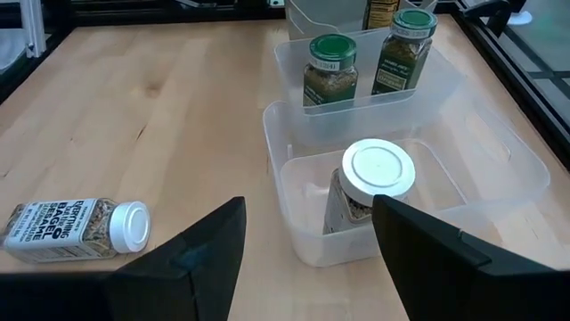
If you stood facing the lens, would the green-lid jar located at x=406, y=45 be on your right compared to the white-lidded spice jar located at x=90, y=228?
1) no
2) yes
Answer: 1
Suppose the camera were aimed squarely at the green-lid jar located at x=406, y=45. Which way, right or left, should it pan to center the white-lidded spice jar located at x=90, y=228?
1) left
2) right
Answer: 1
